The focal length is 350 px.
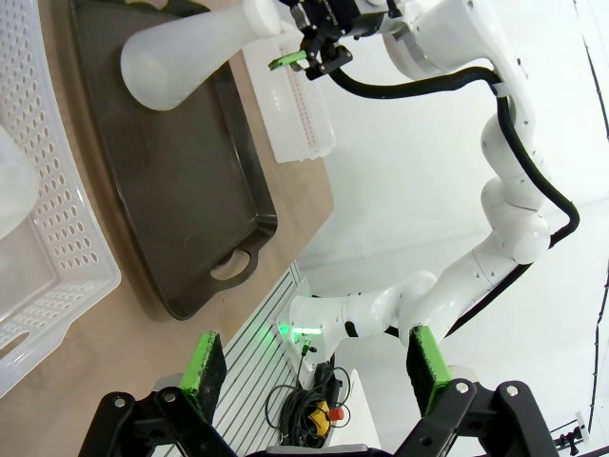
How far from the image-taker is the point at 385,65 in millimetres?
1092

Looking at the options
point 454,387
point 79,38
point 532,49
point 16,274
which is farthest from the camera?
point 532,49

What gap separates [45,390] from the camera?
0.196m

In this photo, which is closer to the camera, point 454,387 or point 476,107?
point 454,387

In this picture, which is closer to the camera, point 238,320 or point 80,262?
point 80,262

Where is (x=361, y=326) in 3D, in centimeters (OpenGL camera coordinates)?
(15.1, -24.5, -87.9)

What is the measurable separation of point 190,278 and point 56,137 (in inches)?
9.43

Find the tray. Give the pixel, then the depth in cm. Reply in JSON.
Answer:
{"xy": [191, 209], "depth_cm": 41.1}

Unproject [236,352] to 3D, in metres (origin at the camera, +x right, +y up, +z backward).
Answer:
(-0.143, -0.254, -0.695)

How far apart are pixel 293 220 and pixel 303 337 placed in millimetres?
378

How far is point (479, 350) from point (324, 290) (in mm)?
768

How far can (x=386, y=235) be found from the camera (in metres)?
1.365

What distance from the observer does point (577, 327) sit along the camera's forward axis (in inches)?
45.46

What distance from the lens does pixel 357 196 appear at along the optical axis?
133.1 centimetres

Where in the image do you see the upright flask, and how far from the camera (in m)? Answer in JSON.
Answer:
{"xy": [181, 59], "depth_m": 0.300}

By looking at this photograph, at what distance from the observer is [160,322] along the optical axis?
333 millimetres

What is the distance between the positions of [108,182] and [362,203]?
1.121m

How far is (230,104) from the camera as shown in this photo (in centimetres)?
49.8

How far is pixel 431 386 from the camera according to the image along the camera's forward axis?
0.324ft
